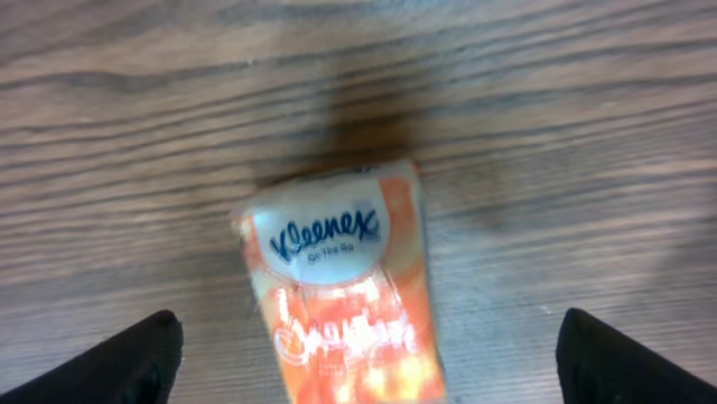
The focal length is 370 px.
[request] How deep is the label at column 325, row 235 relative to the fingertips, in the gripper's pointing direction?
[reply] 0.011 metres.
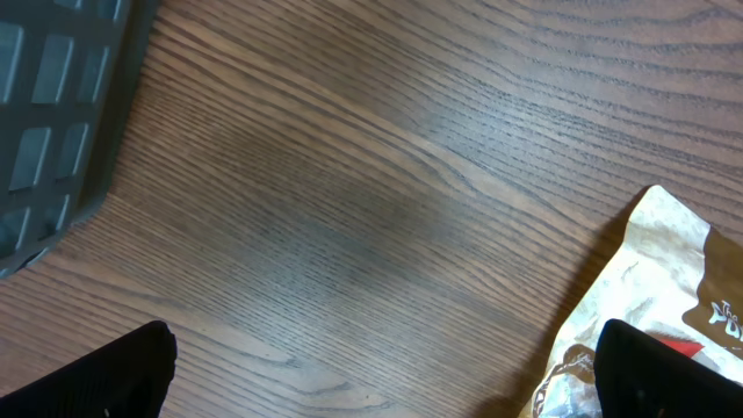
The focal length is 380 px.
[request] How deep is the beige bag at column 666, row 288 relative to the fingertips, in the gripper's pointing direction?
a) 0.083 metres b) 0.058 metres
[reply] a
